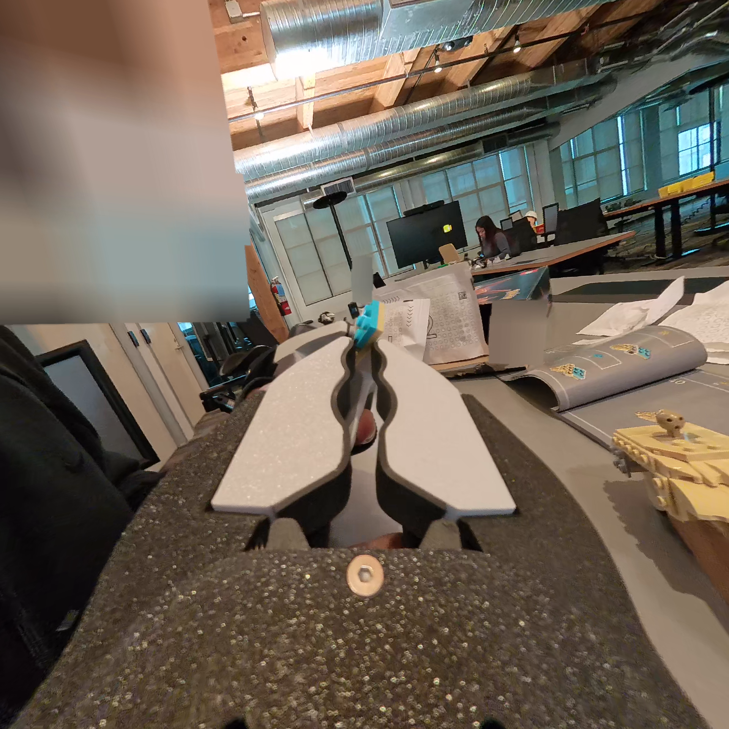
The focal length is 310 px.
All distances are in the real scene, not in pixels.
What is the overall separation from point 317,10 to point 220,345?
2.370m

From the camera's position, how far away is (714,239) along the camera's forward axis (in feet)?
13.010

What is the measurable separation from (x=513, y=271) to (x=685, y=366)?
2.943 meters

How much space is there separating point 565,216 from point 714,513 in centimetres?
375.8

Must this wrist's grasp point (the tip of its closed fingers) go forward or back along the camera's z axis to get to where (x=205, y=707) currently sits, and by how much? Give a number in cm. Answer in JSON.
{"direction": "back", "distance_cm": 10.7}

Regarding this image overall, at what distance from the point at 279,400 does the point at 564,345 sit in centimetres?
43.6

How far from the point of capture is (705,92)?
4.979 m

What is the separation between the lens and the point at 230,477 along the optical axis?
0.069 meters

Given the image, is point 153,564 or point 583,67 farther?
point 583,67

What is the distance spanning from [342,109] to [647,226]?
16.513 feet

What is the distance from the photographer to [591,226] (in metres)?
2.811

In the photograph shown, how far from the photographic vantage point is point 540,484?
6.9 centimetres

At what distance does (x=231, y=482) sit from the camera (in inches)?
2.67

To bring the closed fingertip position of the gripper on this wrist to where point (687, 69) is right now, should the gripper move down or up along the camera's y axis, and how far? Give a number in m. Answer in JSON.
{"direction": "up", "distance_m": 4.421}

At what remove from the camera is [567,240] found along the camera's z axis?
300.1 centimetres

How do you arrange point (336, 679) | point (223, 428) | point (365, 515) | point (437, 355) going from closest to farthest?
point (336, 679)
point (223, 428)
point (365, 515)
point (437, 355)

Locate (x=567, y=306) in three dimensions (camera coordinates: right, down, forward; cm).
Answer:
(38.0, -10.8, 57.2)

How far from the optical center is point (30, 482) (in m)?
0.170

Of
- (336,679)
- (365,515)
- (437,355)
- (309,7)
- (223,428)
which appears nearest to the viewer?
(336,679)

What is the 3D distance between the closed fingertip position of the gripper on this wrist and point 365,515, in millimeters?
158

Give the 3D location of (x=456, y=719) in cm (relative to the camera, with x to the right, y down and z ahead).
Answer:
(1.1, 4.3, 3.7)

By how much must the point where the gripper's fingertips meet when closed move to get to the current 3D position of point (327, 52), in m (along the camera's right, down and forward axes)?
(-0.278, -2.340, 2.157)

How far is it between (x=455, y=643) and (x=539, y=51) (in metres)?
6.513

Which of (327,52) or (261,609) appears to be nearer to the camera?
(261,609)

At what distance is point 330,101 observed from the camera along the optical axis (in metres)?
4.036

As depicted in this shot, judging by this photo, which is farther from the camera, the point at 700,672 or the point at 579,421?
the point at 579,421

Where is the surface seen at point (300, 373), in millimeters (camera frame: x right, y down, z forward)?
(-21, 3, 102)
